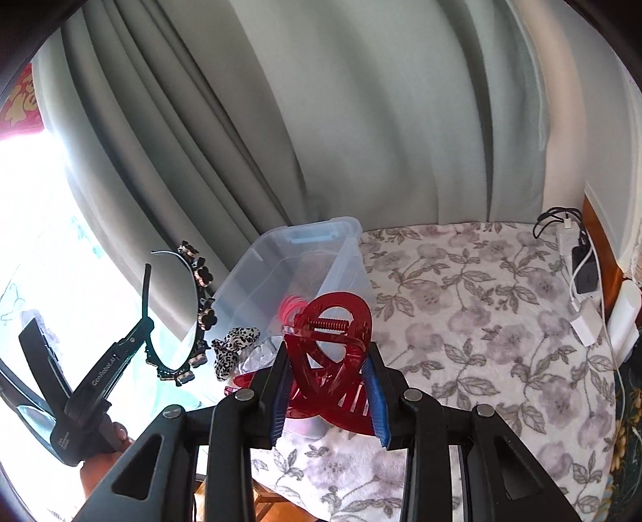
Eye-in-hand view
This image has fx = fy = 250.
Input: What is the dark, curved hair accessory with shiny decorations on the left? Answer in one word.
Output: Headband
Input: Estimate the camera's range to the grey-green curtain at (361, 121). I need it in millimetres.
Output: Estimated at 351 mm.
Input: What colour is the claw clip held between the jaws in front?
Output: Dark red
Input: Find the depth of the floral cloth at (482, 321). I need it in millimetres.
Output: About 311 mm from the camera.
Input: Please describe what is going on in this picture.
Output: A black gripper holds a red hair claw clip in front of a clear plastic container on a table with a floral cloth. Another black gripper on the left holds a dark headband decorated with beads or gems. A grey-green curtain hangs behind the table, and a power adapter with cables sits on the right.
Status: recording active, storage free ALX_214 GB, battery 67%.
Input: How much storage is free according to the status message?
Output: The free storage is ALX_214 GB.
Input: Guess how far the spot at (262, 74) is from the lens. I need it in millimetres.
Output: Maybe 320 mm.
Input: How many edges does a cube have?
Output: Twelve edges
